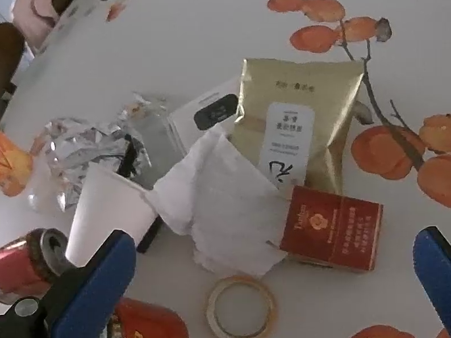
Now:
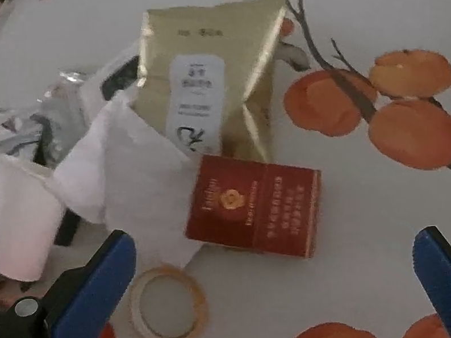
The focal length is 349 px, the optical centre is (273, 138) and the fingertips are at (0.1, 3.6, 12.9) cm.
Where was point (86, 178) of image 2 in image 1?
[178, 195]
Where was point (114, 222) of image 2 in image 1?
[200, 235]
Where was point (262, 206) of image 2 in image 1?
[340, 228]
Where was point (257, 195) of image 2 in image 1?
[336, 220]
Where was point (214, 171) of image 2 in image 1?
[304, 199]
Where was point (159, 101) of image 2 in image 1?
[252, 137]
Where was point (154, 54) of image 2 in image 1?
[252, 98]
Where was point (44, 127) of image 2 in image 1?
[128, 143]
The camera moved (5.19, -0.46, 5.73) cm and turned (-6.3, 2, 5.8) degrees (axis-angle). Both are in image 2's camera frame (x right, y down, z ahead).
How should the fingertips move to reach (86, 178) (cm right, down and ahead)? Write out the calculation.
In image 1: (178, 195)
Lens distortion: too large to triangulate
Depth by eye ≈ 22.8 cm
Right of the camera ≈ -13.8 cm
Down from the camera ≈ 3.0 cm
From the fingertips = (right, down, depth) - fingertips = (-13.8, 3.0, 22.8) - (0.1, 3.6, 12.9) = (-13.9, -0.6, 9.9) cm
Would the fingertips close on that exact spot? no
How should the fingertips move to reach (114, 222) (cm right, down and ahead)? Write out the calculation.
In image 1: (200, 235)
Lens distortion: too large to triangulate
Depth by eye ≈ 23.1 cm
Right of the camera ≈ -11.7 cm
Down from the camera ≈ 6.2 cm
From the fingertips = (right, down, depth) - fingertips = (-11.7, 6.2, 23.1) - (0.1, 3.6, 12.9) = (-11.8, 2.6, 10.2) cm
Would the fingertips close on that exact spot? no
